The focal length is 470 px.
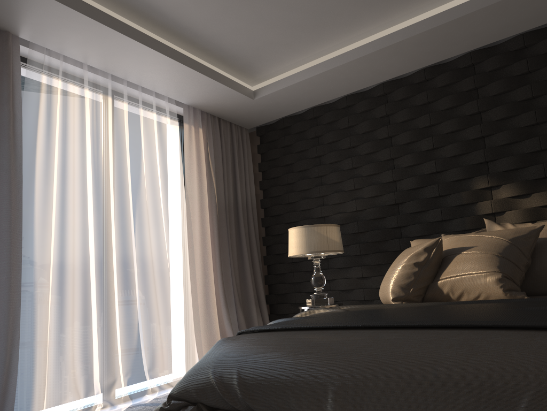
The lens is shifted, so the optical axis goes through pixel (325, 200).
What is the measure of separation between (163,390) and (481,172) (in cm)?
303

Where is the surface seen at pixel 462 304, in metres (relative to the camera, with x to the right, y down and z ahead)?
(0.64, 0.49, 2.20)

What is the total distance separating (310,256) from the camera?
4.11 metres

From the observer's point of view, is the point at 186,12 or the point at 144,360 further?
the point at 144,360

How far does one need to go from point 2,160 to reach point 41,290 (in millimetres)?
831

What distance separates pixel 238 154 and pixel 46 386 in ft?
9.08

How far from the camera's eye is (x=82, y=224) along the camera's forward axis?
3276 mm

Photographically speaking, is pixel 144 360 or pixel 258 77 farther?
pixel 258 77

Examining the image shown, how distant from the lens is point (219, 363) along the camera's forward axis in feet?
6.74

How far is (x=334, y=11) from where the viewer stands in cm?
336

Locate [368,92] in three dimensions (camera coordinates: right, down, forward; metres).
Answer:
(0.40, -0.99, 4.33)

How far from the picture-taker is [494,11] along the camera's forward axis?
319 cm

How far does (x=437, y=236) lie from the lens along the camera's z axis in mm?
3777

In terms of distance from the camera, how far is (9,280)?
8.92 feet

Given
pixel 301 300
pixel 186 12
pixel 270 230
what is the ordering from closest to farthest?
pixel 186 12, pixel 301 300, pixel 270 230

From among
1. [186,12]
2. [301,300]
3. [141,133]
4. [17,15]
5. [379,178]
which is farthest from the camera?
[301,300]

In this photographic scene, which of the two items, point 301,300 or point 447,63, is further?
point 301,300

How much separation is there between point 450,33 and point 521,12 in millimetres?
489

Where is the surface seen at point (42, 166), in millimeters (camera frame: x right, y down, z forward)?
(-1867, -225, 3104)

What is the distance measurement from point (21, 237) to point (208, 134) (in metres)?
2.08

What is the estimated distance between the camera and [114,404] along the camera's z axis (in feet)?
10.7

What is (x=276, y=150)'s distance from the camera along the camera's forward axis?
4.93 metres

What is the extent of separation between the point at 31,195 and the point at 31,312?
2.42 feet
